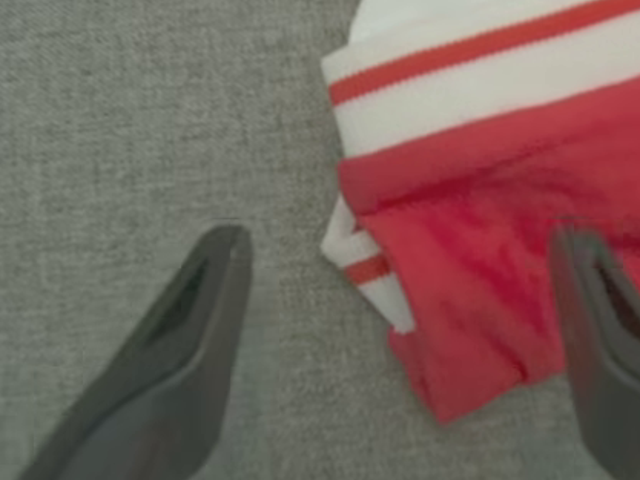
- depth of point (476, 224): 12.0 centimeters
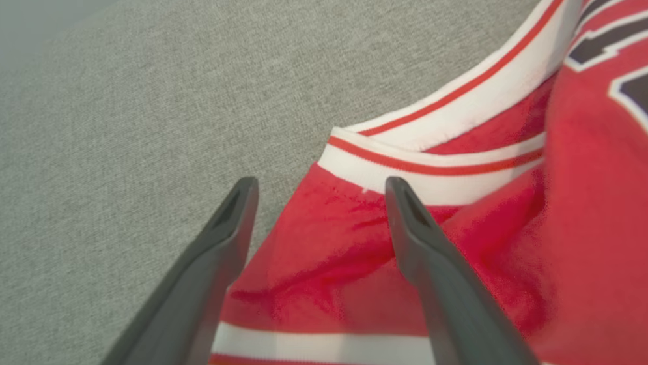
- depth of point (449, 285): 7.1 centimeters
